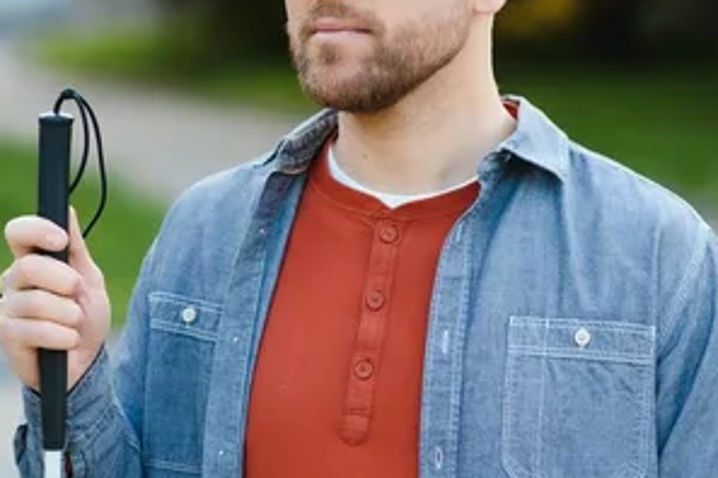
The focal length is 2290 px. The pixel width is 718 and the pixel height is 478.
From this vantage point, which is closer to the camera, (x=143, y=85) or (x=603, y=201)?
(x=603, y=201)

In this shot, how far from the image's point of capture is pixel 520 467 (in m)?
2.72

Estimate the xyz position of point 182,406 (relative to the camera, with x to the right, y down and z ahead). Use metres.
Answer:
(-0.23, 0.22, 2.97)

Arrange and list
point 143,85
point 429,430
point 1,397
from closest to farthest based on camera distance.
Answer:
point 429,430
point 1,397
point 143,85

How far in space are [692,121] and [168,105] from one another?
7.19 m

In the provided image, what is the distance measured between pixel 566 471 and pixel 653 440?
0.12 meters

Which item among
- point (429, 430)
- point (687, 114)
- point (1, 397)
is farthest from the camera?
point (687, 114)

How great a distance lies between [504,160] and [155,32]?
3533cm

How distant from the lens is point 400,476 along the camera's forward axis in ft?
8.98

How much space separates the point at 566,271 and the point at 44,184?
25.1 inches

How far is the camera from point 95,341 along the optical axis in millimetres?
2802

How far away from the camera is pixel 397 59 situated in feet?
9.18

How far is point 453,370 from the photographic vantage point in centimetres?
272

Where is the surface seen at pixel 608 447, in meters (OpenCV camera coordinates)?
(0.29, 0.25, 2.73)

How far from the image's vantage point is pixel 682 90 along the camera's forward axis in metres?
27.1

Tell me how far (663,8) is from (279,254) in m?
28.8

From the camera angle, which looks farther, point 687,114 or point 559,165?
point 687,114

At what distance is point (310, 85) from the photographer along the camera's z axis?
2.81 metres

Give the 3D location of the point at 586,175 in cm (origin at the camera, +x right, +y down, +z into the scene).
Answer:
(28, -8, 288)

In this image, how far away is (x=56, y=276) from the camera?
271cm

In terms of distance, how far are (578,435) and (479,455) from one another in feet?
0.39

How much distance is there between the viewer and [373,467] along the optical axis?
2.75m

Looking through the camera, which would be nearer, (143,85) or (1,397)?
(1,397)
